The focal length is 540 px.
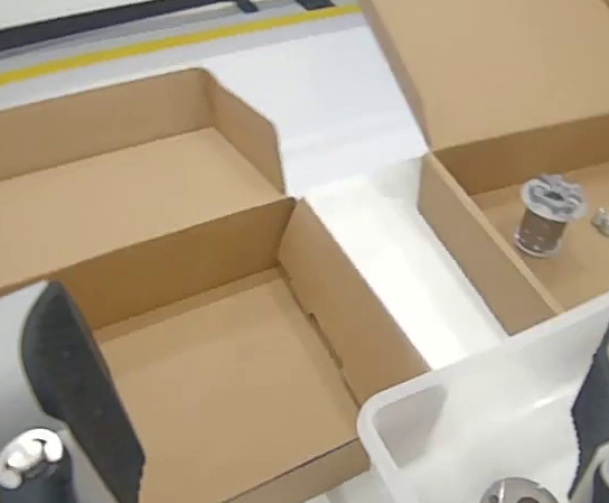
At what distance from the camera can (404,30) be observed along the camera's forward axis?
55.5cm

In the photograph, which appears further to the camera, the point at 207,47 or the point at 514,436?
the point at 207,47

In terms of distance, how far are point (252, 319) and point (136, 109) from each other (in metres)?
0.284

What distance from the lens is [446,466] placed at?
14.05 inches

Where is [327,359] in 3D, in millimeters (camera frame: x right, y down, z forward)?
(19, 86, 424)

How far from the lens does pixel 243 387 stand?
404 mm

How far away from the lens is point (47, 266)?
1.334 feet

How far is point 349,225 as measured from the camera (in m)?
0.540

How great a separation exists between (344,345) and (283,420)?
7.2 cm

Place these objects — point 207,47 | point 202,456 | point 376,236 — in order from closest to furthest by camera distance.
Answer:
point 202,456 < point 376,236 < point 207,47

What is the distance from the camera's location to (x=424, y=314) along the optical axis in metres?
0.457

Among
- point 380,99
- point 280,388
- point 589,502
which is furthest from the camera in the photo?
point 380,99

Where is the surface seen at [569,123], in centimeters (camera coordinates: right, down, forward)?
(27.3, -13.2, 55.2)

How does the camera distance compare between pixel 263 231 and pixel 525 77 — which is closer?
pixel 263 231

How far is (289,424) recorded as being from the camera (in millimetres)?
382

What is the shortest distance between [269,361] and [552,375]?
8.44 inches

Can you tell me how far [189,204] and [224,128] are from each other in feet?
0.447

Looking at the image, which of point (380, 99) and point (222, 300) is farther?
point (380, 99)

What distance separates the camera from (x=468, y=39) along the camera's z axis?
1.859 feet

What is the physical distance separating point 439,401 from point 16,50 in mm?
2212

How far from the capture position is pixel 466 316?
453 mm

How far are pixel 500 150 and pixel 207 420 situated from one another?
1.262ft

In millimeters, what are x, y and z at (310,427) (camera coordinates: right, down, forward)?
(5, 128, 380)
